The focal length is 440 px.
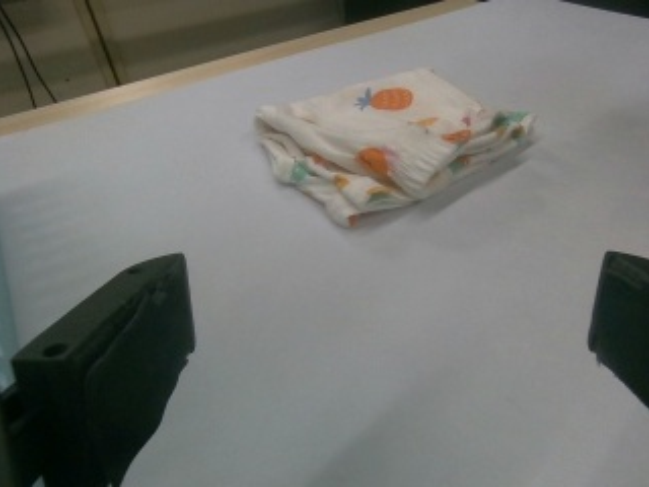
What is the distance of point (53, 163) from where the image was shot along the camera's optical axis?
30.7cm

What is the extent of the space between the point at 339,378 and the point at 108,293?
11.3 centimetres

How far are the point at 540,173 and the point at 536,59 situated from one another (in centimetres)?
19.4

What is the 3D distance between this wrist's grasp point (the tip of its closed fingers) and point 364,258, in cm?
10.7

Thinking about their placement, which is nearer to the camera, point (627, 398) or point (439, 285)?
point (627, 398)

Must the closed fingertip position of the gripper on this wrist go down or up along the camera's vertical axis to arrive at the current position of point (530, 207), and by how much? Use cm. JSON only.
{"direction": "up", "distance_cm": 2.7}

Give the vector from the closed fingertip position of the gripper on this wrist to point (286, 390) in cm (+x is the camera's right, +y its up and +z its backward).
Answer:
(-2.9, -4.9, -5.7)

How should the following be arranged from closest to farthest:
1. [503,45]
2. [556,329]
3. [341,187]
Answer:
[556,329] < [341,187] < [503,45]

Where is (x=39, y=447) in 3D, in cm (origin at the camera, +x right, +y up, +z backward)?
(-3.9, -2.8, -6.1)

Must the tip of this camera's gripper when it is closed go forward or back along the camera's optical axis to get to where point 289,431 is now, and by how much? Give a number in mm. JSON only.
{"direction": "forward", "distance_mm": 45}

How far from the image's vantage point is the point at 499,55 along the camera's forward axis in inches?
16.14

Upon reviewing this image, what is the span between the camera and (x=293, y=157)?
28.2cm

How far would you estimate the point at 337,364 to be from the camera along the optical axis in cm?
17.7

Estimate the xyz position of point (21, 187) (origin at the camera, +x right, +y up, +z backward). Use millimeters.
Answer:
(-192, 35, -286)

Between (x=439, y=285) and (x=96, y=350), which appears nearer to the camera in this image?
(x=96, y=350)

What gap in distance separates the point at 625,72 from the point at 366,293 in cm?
34.1

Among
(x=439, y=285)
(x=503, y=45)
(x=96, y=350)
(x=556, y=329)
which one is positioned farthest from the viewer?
(x=503, y=45)

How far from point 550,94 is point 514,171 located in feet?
0.412

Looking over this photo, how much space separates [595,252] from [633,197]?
6.0 centimetres

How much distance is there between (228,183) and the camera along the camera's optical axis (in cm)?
27.6

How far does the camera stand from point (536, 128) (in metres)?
0.305

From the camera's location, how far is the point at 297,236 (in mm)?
236

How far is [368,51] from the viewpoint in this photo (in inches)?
17.01

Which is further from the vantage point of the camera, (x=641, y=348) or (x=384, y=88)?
(x=384, y=88)

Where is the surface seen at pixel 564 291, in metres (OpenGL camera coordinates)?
(0.110, -0.022, -0.196)

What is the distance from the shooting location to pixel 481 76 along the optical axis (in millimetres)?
378

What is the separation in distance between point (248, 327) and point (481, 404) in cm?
10.0
